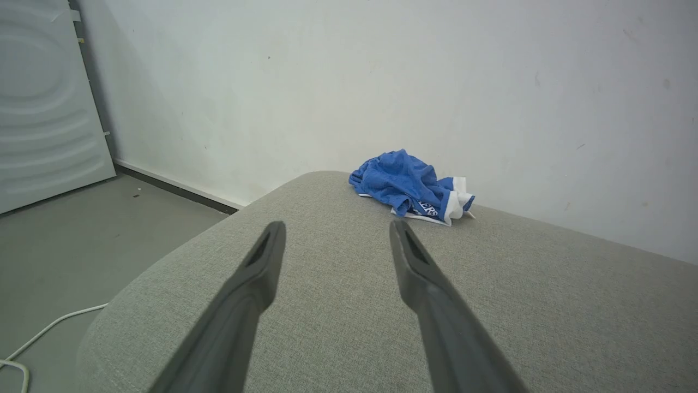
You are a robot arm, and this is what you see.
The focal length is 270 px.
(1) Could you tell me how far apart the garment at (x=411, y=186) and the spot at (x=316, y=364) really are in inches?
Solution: ~10.6 inches
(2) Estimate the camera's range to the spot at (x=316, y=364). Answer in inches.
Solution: 8.8 inches from the camera.
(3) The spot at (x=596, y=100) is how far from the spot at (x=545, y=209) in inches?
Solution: It comes to 9.4 inches.
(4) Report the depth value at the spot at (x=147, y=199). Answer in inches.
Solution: Roughly 47.7 inches.
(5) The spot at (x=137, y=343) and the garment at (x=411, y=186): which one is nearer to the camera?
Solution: That would be the spot at (x=137, y=343).
